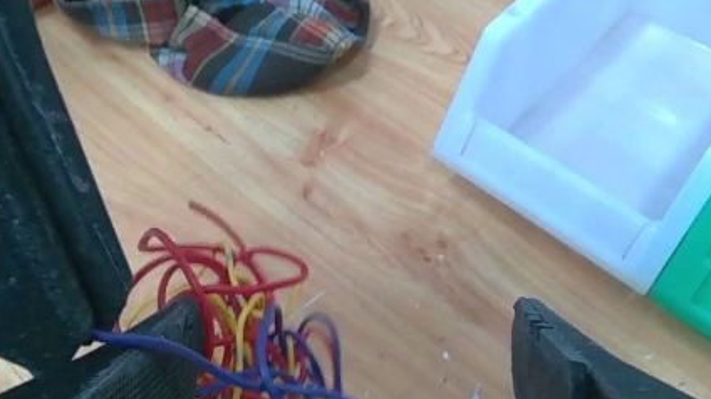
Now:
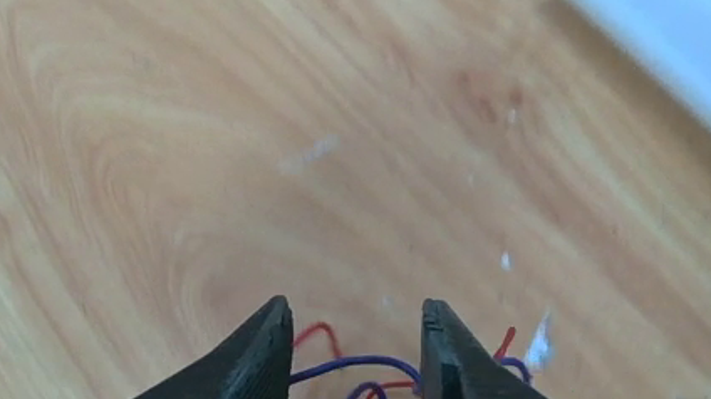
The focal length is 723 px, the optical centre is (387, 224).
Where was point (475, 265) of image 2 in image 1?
[425, 361]
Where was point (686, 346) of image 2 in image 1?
hidden
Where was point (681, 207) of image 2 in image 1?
[566, 298]
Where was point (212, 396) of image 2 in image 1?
on the gripper
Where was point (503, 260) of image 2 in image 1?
[444, 355]
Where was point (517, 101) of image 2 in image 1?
[443, 246]
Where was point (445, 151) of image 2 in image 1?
[397, 288]
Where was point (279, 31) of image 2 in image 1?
[279, 227]
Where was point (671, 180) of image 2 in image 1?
[557, 281]
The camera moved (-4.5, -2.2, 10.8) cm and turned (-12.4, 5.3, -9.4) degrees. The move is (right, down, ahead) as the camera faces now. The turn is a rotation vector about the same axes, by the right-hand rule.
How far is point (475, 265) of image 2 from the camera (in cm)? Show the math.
In image 1: (425, 361)
Lens distortion: small
Corrected for the turn = (425, 361) rotated by (12.4, -5.3, 9.4) degrees = (348, 202)
Disparity in x = 348 − 475 = -127 px
Pixels from centre = 348 − 387 = -39 px
Depth = (focal length × move right − pixels from centre × move ahead) / disparity = (723 × (-4.5) − (-39) × 10.8) / (-127) = (-3253.5 − (-421.2)) / (-127) = -2832.3 / (-127) = 22.3 cm
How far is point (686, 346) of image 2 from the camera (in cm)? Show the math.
In image 1: hidden, so can't triangulate
Depth by eye ≈ 22.0 cm
